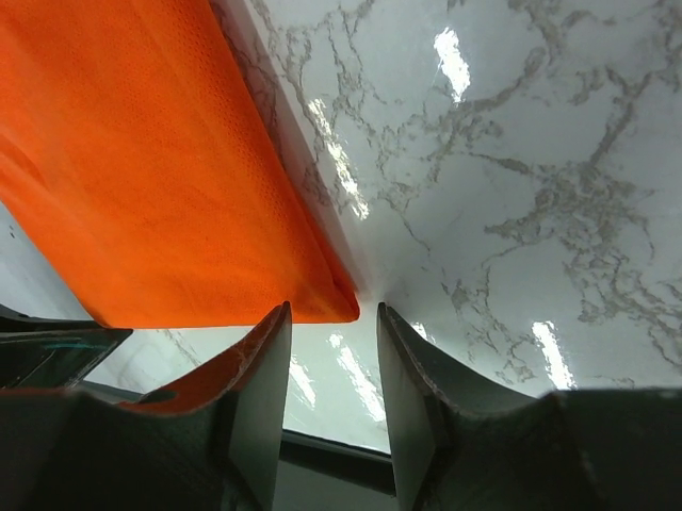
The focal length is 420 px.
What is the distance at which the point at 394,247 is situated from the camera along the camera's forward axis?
132mm

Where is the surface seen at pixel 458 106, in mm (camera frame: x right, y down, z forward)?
(28, -36, 99)

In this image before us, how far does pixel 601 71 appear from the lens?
0.08 metres

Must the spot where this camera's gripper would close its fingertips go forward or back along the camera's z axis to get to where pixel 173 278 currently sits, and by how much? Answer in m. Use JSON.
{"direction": "forward", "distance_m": 0.048}

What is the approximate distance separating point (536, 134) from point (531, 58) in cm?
1.6

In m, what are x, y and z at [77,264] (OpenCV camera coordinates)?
(-0.158, 0.005, 0.250)

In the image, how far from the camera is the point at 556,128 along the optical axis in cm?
9.0

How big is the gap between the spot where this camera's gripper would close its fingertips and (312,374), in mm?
67

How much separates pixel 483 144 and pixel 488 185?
0.43 inches

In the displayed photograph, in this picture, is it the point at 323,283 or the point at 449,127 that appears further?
the point at 323,283

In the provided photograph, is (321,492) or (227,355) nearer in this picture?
(227,355)

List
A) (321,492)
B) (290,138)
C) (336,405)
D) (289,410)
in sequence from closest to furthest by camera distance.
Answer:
(290,138)
(336,405)
(289,410)
(321,492)

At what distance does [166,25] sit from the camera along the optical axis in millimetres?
113

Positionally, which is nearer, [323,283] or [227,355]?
[227,355]

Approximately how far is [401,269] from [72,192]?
0.16 metres

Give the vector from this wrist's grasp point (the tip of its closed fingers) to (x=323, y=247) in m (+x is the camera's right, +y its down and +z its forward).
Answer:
(-0.004, -0.024, 0.001)

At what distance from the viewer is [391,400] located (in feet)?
0.37

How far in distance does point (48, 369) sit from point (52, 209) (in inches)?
4.58

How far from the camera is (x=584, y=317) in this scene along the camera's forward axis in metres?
0.11

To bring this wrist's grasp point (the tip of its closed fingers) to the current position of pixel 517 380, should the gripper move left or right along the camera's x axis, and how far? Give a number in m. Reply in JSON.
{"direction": "right", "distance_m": 0.060}

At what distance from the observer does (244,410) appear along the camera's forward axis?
2.97 inches

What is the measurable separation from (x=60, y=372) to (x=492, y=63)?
1.007ft

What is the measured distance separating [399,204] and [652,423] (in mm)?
95

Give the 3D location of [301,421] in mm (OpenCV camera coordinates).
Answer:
(-22, 95, 239)

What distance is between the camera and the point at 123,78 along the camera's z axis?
0.14 m

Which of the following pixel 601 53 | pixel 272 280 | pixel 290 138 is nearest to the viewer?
pixel 601 53

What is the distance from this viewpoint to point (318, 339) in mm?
184
